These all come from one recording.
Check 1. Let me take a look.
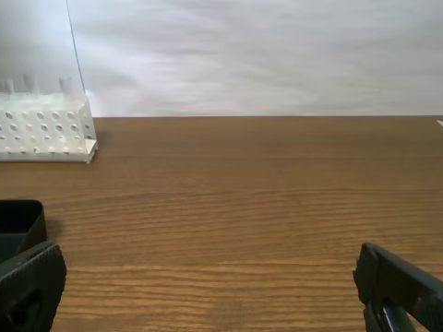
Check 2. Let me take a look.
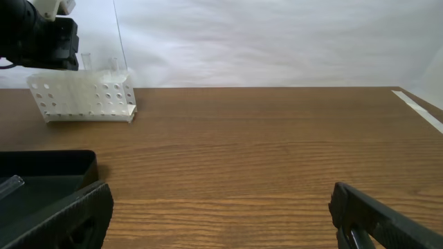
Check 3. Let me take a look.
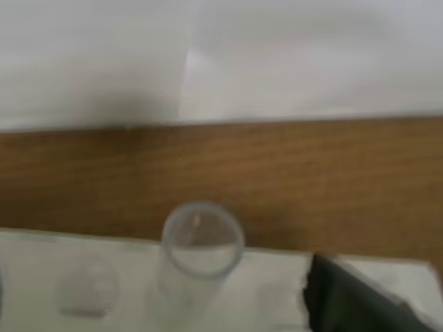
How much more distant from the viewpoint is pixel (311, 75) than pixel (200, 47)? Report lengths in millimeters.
35

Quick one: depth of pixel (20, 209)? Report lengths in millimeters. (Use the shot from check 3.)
219

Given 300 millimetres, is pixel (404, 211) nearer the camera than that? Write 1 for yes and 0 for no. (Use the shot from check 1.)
0

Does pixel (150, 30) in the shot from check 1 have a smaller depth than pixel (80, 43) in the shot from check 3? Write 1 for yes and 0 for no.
0

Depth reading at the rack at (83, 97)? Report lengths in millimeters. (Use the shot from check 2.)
451

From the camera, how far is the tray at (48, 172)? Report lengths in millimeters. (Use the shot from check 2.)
332

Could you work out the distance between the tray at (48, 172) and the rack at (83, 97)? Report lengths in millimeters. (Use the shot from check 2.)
176

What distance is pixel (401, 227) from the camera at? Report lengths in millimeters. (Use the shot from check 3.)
254

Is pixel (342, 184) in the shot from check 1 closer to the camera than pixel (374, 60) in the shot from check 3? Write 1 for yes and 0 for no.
0

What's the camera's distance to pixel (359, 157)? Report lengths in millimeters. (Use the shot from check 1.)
513

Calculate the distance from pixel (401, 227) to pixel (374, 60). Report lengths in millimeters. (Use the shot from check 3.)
98

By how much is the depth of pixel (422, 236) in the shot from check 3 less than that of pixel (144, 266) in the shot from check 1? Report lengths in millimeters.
50

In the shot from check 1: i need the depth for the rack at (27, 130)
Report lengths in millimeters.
442

